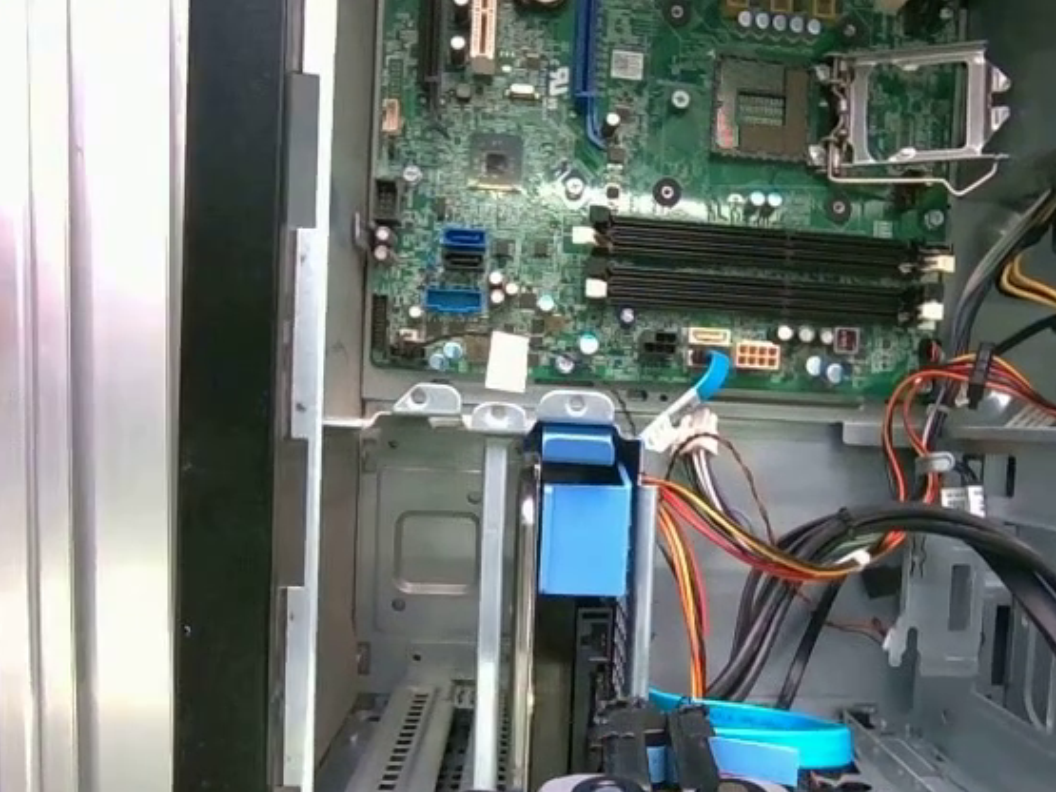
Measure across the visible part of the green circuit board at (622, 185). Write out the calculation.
Actual span: about 24.6 cm
Opposite edges: (376, 174), (944, 200)
Span in the image = sqrt((944 - 376)^2 + (200 - 174)^2) = 569 px
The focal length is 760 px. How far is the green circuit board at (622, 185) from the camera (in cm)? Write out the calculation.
Depth = focal length * actual span / span in the image = 760 * 24.6 / 569 = 32.9 cm
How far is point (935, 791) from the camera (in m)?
0.274
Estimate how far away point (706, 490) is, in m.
0.317
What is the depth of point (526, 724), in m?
0.187
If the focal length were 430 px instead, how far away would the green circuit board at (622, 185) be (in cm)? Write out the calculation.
Depth = focal length * actual span / span in the image = 430 * 24.6 / 569 = 18.6 cm
